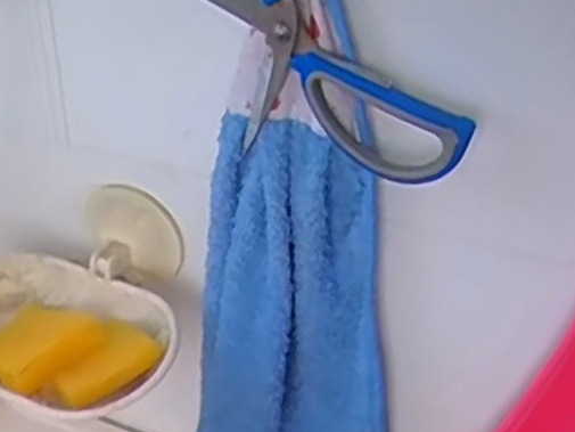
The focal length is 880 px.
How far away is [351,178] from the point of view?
440 mm

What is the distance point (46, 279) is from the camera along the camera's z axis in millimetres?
530

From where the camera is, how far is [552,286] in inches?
17.48

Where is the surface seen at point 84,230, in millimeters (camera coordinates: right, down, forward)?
(-129, 9, 563)

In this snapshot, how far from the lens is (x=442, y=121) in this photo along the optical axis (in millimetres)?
386

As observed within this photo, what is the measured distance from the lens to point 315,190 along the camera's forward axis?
439mm

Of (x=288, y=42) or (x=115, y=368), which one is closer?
(x=288, y=42)

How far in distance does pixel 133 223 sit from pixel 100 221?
0.093 feet

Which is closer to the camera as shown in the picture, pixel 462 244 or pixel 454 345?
pixel 462 244

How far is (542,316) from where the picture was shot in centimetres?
46.2

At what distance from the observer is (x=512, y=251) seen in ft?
1.425

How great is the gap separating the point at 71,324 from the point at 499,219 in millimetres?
234

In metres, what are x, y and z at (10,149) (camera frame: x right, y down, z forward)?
(-0.174, -0.041, 0.550)

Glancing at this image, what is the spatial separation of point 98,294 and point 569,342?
0.262 meters

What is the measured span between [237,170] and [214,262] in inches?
2.33

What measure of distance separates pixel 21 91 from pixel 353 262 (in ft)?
0.737

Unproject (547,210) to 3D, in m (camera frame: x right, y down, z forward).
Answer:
(0.122, -0.003, 0.417)

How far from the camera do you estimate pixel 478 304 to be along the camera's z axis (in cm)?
47.0

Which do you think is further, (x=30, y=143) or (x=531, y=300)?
(x=30, y=143)

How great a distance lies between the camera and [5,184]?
56.6cm

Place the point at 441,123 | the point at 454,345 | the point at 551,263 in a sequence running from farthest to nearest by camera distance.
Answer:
the point at 454,345 > the point at 551,263 > the point at 441,123

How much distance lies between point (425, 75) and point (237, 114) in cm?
13.8

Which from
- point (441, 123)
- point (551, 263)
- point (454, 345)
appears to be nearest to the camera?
point (441, 123)
